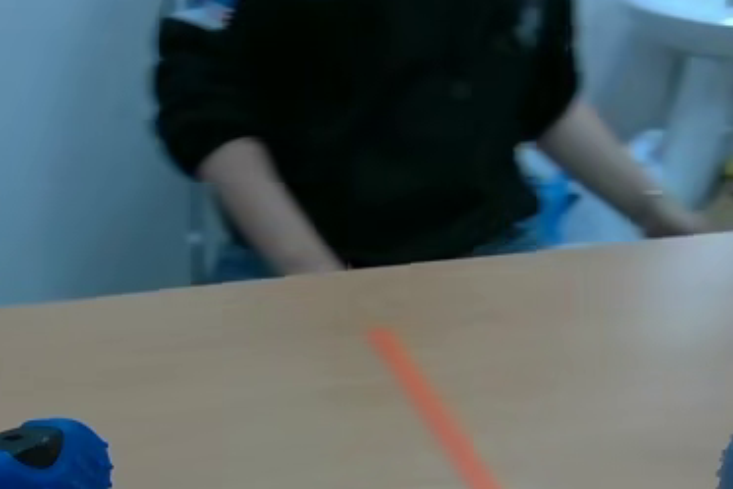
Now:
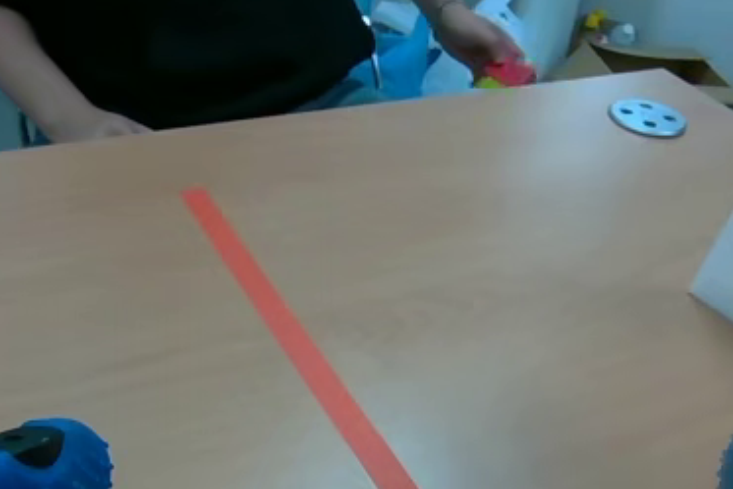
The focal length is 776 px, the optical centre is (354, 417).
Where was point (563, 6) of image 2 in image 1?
[705, 156]
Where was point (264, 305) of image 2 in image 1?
[448, 444]
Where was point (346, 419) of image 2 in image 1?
out of view
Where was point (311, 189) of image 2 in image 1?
[489, 330]
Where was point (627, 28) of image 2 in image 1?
out of view
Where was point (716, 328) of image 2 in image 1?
out of view
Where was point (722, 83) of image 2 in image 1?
out of view
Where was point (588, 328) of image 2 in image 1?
out of view
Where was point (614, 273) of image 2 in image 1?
out of view
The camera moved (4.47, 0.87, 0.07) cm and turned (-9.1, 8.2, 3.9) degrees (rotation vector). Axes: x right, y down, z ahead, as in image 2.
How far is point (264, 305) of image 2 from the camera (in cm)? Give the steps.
In image 1: (448, 444)
Lens distortion: small
Without the rotation = (448, 444) rotated by (9.1, -8.2, -3.9) degrees = (334, 318)
Parallax in x = 334 - 264 = 70 px
Pixels from centre = 334 - 354 = -20 px
Depth = (focal length * move right - pixels from centre * move ahead) / parallax = (776 * 4.47 - (-20) * 0.07) / 70 = (3468.72 - (-1.4)) / 70 = 3470.12 / 70 = 49.6 cm
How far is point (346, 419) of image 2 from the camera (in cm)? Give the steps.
In image 1: out of view, so can't triangulate
Estimated depth ~ 43.7 cm
